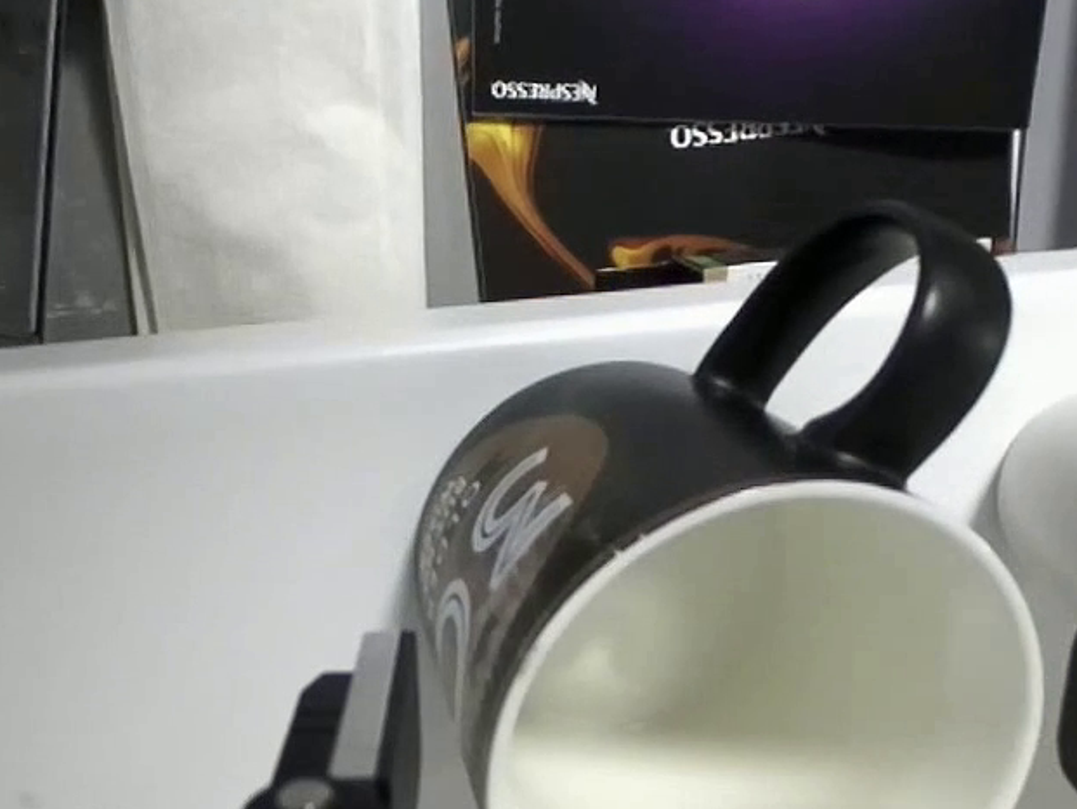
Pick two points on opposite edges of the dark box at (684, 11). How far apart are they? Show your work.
Physical size ≈ 20.9 cm
Opposite edges: (476, 10), (1042, 15)
Size in pixels = √((1042 - 476)² + (15 - 10)²) = 566 px
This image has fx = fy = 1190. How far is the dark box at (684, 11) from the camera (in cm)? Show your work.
Depth = focal length · physical size / size in pixels = 1190 · 20.9 / 566 = 43.9 cm
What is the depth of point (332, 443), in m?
0.24
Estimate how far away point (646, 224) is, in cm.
43.7
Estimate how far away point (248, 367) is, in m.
0.23
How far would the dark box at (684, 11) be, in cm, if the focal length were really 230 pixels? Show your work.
Depth = focal length · physical size / size in pixels = 230 · 20.9 / 566 = 8.5 cm
